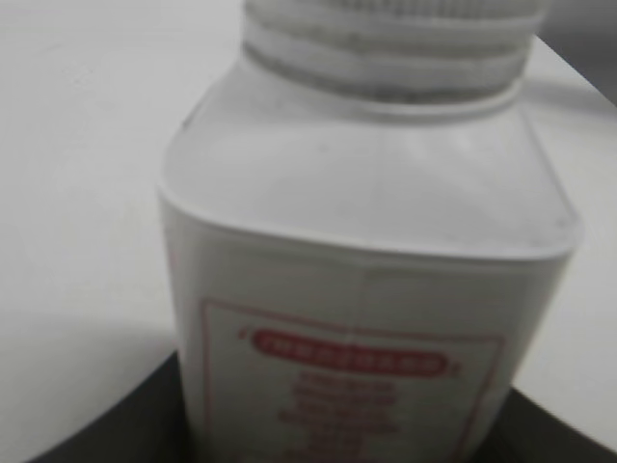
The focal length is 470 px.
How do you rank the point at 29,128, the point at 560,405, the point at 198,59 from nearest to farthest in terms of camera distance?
1. the point at 560,405
2. the point at 29,128
3. the point at 198,59

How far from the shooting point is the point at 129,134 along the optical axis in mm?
243

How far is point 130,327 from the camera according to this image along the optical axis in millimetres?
162

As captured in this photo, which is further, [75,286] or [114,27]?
[114,27]

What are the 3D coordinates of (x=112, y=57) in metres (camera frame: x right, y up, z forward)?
(-0.126, 0.102, 0.302)

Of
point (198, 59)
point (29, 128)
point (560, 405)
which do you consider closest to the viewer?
point (560, 405)

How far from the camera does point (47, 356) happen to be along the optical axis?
149 mm

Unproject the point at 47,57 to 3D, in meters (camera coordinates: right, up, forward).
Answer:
(-0.158, 0.097, 0.287)

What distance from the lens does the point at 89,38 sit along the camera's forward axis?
1.039ft

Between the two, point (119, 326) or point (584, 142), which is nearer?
point (119, 326)

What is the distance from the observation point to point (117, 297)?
169mm

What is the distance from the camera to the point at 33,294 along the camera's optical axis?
164mm

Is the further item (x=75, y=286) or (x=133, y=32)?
(x=133, y=32)

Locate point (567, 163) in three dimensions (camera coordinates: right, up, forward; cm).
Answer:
(14.7, 3.1, 27.3)

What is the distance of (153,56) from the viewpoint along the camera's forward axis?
1.034ft

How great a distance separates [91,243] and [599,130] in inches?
12.16

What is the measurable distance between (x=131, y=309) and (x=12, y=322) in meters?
0.036

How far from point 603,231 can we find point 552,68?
197 mm

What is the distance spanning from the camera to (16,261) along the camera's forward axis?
0.172 meters

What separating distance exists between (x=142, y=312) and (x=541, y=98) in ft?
0.976

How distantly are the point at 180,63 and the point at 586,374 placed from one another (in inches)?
11.16

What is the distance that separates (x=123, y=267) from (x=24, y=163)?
0.257 feet

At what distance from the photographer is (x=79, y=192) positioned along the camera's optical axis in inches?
8.07
